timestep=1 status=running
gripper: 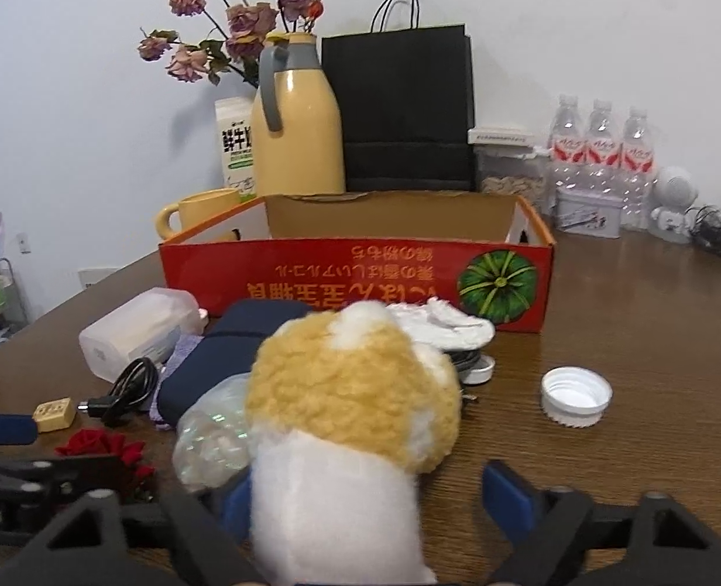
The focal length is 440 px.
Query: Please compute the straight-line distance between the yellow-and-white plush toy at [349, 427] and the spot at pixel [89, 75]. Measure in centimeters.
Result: around 132.2 centimeters
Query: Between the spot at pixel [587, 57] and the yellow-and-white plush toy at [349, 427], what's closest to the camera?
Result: the yellow-and-white plush toy at [349, 427]
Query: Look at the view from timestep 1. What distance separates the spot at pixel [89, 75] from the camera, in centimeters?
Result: around 94.9 centimeters
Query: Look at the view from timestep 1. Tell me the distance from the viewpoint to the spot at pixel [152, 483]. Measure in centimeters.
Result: around 18.9 centimeters
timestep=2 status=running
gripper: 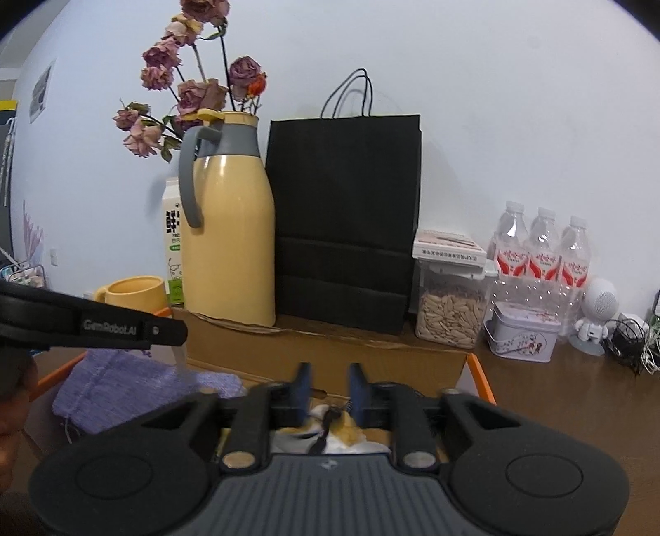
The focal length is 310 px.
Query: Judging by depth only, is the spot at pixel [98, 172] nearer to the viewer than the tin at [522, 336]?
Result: no
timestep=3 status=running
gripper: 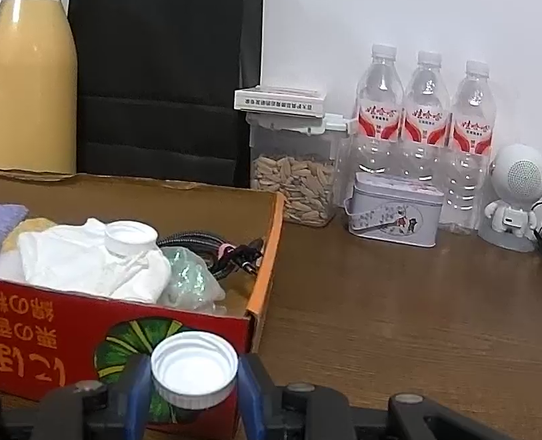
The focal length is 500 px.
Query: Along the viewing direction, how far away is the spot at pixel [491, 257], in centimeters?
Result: around 55.4 centimeters
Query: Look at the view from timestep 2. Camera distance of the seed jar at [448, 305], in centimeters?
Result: around 40.8 centimeters
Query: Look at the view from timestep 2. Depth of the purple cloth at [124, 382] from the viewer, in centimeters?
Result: around 19.5 centimeters
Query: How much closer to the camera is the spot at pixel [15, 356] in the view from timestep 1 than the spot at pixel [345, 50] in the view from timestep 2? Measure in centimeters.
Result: 9.4 centimeters
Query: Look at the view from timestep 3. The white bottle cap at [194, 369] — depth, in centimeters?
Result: around 14.1 centimeters
